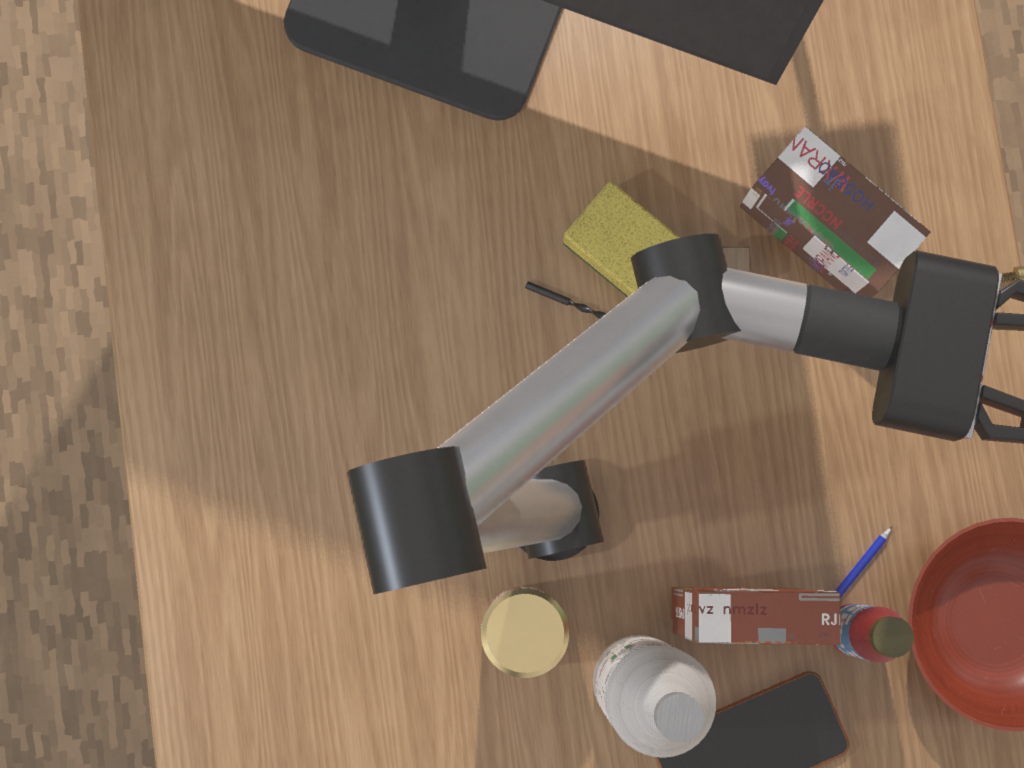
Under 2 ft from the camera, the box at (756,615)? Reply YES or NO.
NO
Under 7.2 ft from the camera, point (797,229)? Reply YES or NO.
YES
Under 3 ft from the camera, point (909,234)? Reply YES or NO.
NO
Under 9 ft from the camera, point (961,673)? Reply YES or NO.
YES
